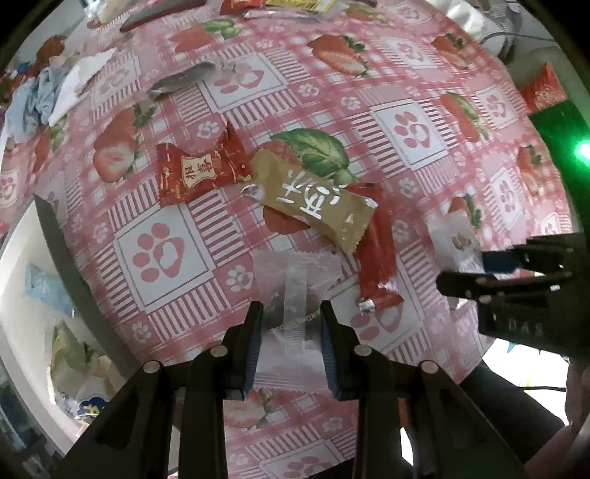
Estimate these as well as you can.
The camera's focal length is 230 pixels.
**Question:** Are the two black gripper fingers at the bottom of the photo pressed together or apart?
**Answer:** Apart

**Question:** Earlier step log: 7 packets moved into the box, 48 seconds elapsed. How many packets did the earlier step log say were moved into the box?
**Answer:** The log said 7 packets were moved into the box.

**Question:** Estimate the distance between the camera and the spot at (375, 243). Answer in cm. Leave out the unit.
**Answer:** 14.5

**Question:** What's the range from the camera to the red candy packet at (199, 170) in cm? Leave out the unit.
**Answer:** 13.2

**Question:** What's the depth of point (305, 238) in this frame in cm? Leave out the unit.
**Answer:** 16.0

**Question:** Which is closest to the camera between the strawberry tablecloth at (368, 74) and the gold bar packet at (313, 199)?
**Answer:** gold bar packet

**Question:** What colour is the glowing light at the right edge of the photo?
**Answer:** The glowing light is green.

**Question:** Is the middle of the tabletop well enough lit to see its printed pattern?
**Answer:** Yes, clearly lit

